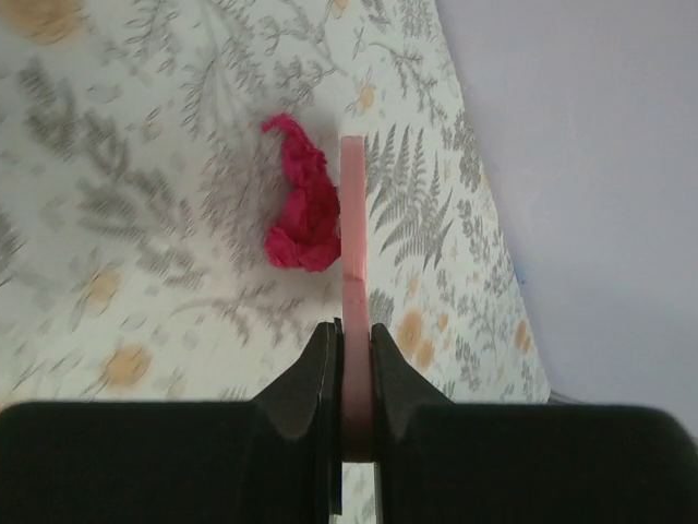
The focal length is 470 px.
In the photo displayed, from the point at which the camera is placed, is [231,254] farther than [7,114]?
Yes

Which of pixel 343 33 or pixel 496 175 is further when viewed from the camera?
pixel 496 175

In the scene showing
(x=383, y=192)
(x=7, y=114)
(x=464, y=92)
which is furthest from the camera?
(x=464, y=92)

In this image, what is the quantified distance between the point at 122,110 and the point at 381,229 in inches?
7.53

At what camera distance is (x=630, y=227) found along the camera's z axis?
0.425m

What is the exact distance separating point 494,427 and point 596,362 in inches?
28.75

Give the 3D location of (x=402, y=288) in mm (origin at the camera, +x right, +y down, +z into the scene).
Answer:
(43, 21, 374)

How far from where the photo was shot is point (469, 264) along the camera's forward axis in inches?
18.14

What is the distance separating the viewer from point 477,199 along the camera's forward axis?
452 millimetres

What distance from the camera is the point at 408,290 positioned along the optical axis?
14.98 inches

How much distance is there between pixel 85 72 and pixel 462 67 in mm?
292

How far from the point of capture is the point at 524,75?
1.175 feet

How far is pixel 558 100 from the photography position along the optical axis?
0.360 metres

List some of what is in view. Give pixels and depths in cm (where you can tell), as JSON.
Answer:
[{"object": "thin pink sweeper plate", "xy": [352, 218]}, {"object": "table", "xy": [62, 218], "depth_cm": 17.8}, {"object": "crumpled magenta paper scrap", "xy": [304, 213], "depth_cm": 25.8}]

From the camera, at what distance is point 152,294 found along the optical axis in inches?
8.31

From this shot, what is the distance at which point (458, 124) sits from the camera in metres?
0.401

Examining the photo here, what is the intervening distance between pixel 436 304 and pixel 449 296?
0.083 ft

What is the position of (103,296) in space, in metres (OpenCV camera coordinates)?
(-0.101, 0.014, 0.195)
